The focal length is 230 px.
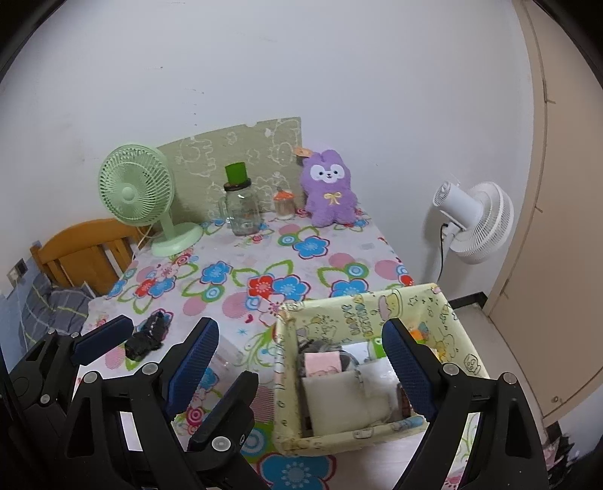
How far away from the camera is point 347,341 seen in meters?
0.28

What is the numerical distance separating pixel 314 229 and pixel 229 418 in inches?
20.99

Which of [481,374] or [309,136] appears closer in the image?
[481,374]

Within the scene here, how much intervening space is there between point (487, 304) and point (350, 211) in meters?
1.16

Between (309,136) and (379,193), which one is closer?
(309,136)

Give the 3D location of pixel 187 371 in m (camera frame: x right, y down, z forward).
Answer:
(-0.043, 0.043, 0.073)

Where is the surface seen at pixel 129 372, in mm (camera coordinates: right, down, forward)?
(-283, 189, 274)

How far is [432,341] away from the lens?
0.24 m

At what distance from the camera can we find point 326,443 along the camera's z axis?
12.7 centimetres

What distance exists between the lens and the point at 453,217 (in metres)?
0.59

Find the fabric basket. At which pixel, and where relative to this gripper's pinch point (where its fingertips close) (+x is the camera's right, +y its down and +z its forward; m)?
(361, 312), offset (0.070, 0.026, 0.129)

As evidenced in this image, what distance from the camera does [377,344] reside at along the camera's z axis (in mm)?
263

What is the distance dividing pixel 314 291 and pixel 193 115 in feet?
1.91

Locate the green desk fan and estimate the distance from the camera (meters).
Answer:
(136, 189), 0.408 meters

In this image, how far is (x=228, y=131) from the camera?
56.6 cm

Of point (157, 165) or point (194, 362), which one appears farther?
point (157, 165)

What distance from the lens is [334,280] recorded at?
41.9 centimetres

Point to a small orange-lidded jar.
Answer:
[284, 205]

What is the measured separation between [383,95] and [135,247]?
0.99 meters

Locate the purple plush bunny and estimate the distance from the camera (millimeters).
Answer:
(329, 188), 565 millimeters

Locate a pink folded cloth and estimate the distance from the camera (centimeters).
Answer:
(322, 363), 23.3 centimeters

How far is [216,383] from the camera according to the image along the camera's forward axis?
0.27 metres
